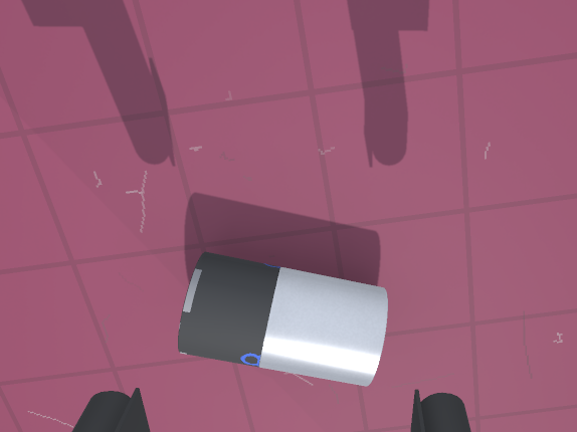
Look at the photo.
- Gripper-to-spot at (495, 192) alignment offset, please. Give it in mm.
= right 65 / up 22
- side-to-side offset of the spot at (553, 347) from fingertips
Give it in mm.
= right 94
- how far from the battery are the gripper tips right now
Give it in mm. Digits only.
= 40
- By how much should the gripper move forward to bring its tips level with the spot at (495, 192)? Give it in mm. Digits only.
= 74
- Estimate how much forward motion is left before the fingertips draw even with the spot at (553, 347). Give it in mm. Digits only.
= 67
